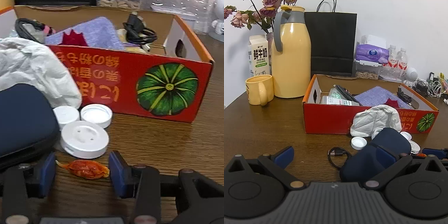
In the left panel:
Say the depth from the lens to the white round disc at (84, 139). 6.9 inches
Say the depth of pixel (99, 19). 11.6 inches
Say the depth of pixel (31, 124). 6.0 inches
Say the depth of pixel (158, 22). 14.6 inches
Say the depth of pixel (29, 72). 7.6 inches
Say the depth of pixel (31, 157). 5.9 inches
